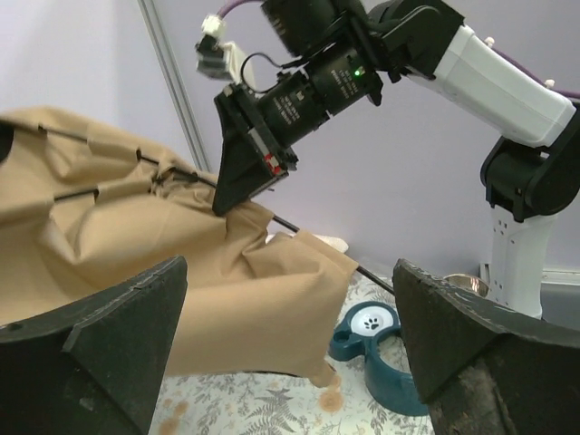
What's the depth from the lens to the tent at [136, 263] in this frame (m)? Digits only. 0.329
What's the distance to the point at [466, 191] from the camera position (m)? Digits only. 0.810
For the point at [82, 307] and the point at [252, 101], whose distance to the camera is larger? point at [252, 101]
